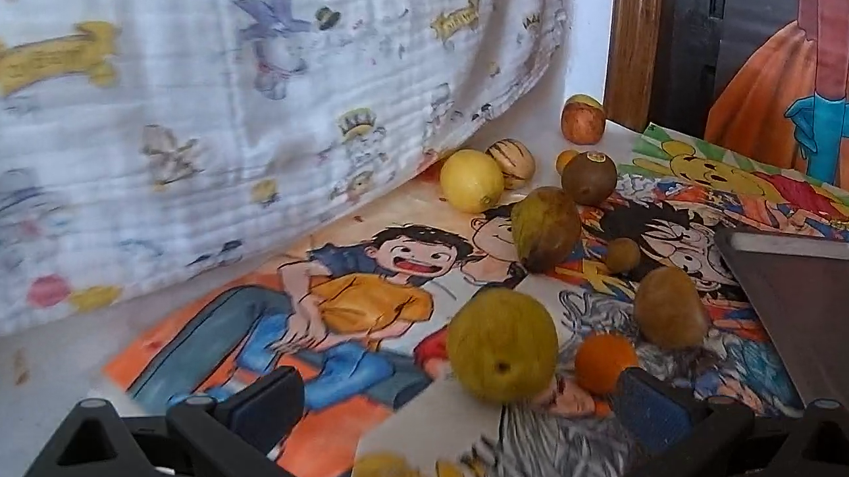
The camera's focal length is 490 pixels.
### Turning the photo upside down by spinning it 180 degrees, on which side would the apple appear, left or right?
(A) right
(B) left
B

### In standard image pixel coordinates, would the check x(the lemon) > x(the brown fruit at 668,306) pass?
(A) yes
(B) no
B

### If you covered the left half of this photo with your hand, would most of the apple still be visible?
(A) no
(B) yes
B

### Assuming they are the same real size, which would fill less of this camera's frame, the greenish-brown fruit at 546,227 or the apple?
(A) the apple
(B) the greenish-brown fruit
A

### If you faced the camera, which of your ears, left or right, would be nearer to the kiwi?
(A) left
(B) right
A

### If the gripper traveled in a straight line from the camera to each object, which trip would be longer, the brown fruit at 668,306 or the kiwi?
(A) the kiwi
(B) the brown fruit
A

